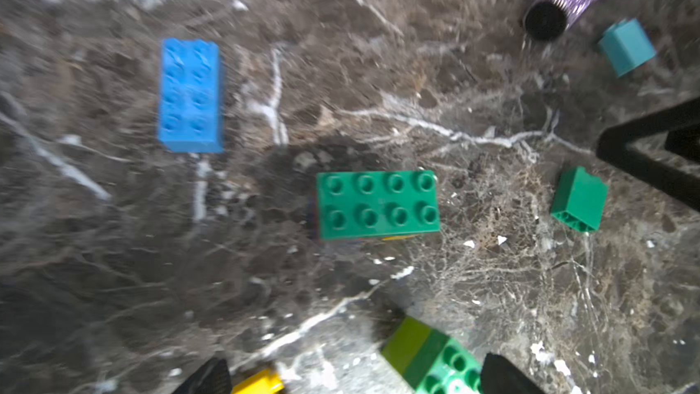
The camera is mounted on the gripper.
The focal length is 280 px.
> Seen from the camera, does reaching the dark green eight-stud brick at [377, 203] from its right put the hand between the blue brick at [190, 94] and the dark green eight-stud brick at [377, 203]?
No
> After a 180-degree roll of the camera about its lens axis, is the blue brick at [190, 94] pictured to the right or left of the dark green eight-stud brick at [377, 203]?
Right
> Reading the image line by line, starting at the top like a page of text, which of the dark green eight-stud brick at [377, 203] or the blue brick at [190, 94] comes later?
The dark green eight-stud brick
> Suppose the photo is turned upside down. Does the dark green eight-stud brick at [377, 203] end up nearer the bottom than the blue brick at [190, 94]?
No
